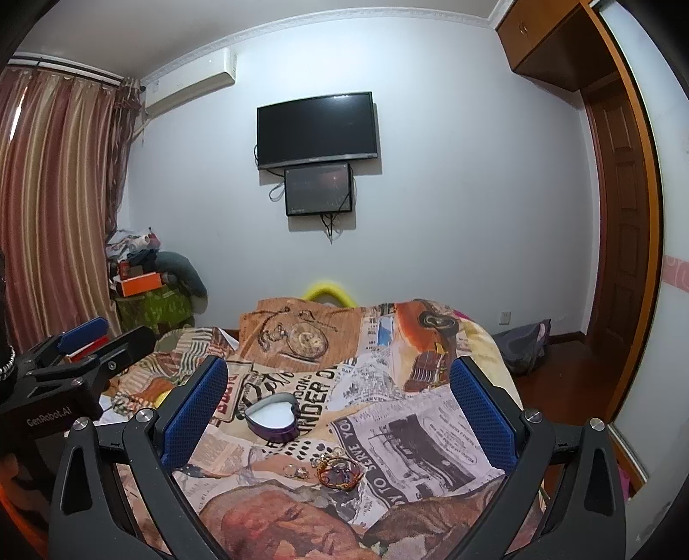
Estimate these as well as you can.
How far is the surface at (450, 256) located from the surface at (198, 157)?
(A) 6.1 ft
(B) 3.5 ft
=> A
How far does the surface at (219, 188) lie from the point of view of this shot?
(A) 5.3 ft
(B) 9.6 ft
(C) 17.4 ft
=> A
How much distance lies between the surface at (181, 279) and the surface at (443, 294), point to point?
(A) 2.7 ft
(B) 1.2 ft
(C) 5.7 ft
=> C
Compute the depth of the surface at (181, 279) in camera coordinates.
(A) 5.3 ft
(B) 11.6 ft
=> A
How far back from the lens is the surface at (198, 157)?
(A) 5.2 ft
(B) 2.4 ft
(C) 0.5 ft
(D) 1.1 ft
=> A
